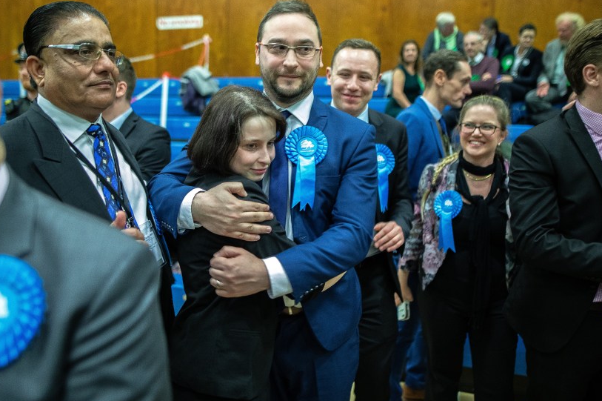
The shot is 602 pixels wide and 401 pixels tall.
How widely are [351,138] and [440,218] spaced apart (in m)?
0.88

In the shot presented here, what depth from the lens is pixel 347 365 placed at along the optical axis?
1.77 metres

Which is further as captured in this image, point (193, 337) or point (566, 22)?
point (566, 22)

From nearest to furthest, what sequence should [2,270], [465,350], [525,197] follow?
[2,270] → [525,197] → [465,350]

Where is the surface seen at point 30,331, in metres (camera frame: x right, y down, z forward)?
(-0.34, 0.17, 0.69)

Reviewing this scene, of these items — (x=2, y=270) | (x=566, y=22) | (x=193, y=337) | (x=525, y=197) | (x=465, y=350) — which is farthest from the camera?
(x=566, y=22)

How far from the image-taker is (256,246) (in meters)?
1.47

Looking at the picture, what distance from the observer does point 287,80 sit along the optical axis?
5.72 feet

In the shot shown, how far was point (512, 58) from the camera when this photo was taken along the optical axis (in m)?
6.50

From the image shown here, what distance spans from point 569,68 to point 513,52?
16.5ft

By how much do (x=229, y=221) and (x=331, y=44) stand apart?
7920mm

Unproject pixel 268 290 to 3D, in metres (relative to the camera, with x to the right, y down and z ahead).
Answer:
(-0.09, 0.24, 1.45)

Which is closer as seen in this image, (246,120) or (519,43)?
(246,120)

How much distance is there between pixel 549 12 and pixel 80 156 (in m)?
7.96

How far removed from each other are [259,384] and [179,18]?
28.5 feet

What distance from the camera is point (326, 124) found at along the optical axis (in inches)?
69.0

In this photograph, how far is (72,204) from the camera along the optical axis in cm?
135

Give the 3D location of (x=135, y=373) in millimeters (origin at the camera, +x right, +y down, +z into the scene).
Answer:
(-218, 228, 719)

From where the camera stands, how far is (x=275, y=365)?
1751mm

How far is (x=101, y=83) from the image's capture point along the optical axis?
1.50 meters

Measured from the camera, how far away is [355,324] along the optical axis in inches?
71.6

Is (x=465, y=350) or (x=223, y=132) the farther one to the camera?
(x=465, y=350)

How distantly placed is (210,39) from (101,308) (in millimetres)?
9110
